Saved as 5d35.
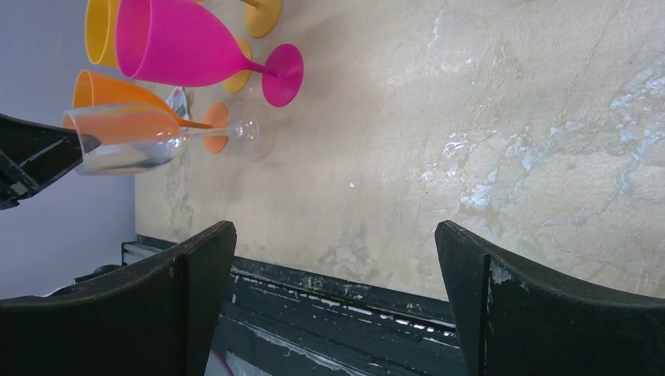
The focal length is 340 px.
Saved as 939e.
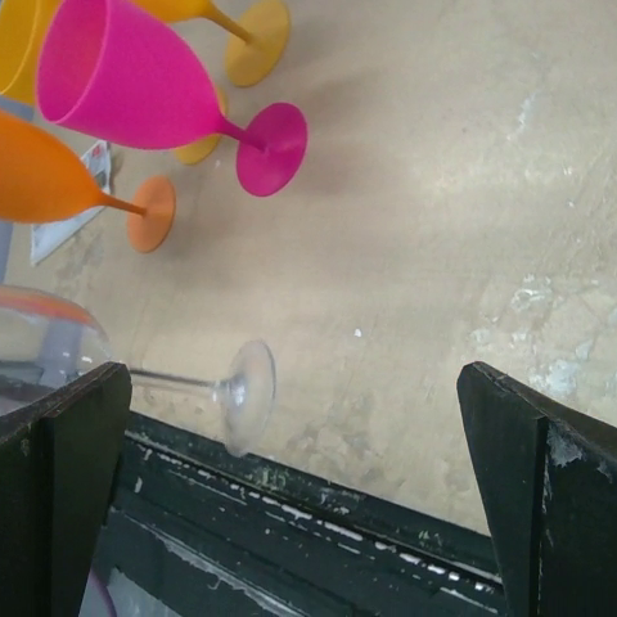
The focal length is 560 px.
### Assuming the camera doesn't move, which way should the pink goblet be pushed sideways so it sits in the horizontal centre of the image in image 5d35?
right

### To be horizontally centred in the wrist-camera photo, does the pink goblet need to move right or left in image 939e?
right

